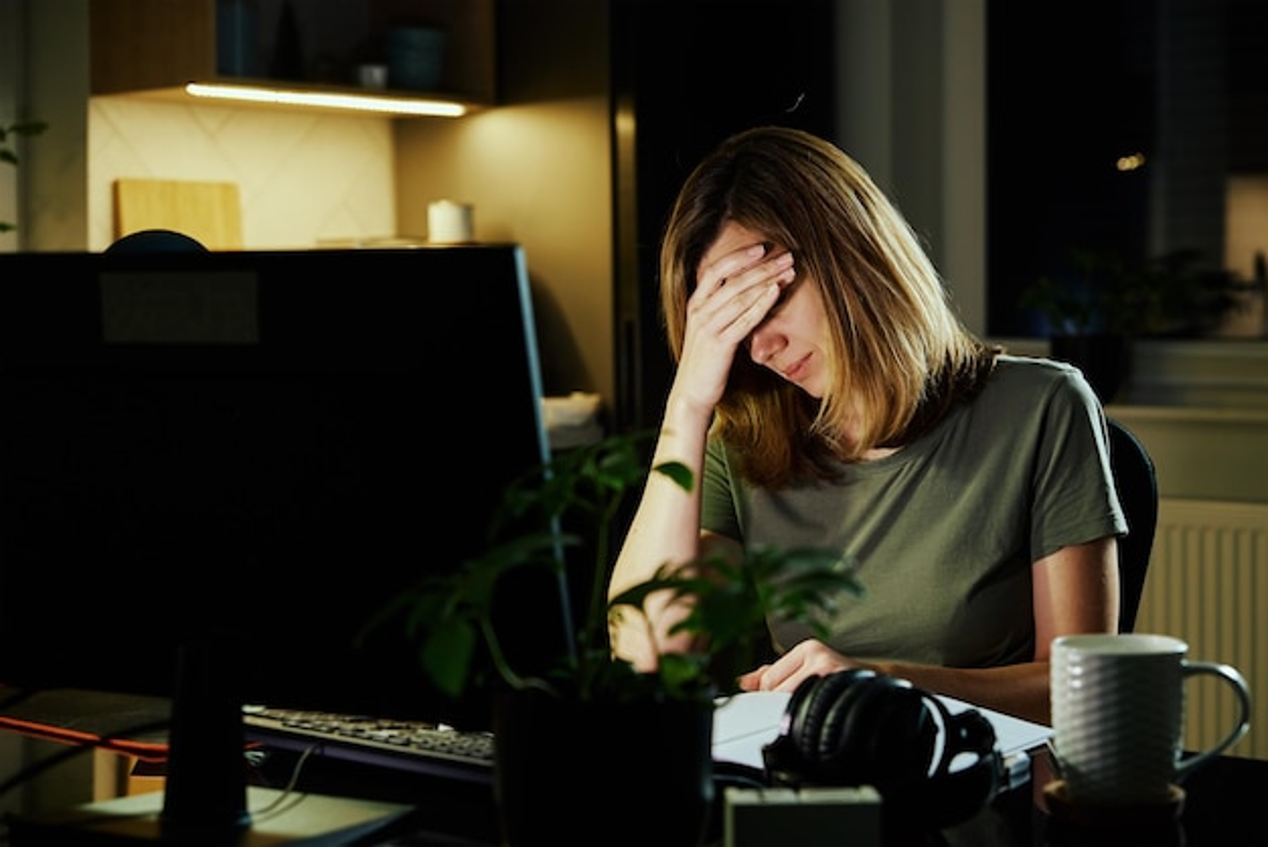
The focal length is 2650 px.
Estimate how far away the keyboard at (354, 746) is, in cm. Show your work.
Endpoints: (244, 717), (493, 760)
True span: about 19.0 cm
Apparent span = sqrt((493 - 244)^2 + (760 - 717)^2) = 253 px
Depth = focal length * true span / apparent span = 2650 * 19.0 / 253 = 199.0 cm
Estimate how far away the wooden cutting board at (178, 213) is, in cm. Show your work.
Endpoints: (113, 213), (242, 218)
True span: about 20.4 cm
Apparent span = sqrt((242 - 113)^2 + (218 - 213)^2) = 129 px
Depth = focal length * true span / apparent span = 2650 * 20.4 / 129 = 419.1 cm
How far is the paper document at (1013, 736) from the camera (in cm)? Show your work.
Endpoints: (712, 729), (1052, 729)
True span: about 25.5 cm
Apparent span = 1052 - 712 = 340 px
Depth = focal length * true span / apparent span = 2650 * 25.5 / 340 = 198.8 cm
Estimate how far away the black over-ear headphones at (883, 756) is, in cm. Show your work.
Endpoints: (785, 707), (995, 790)
True span: about 15.1 cm
Apparent span = sqrt((995 - 785)^2 + (790 - 707)^2) = 226 px
Depth = focal length * true span / apparent span = 2650 * 15.1 / 226 = 177.1 cm
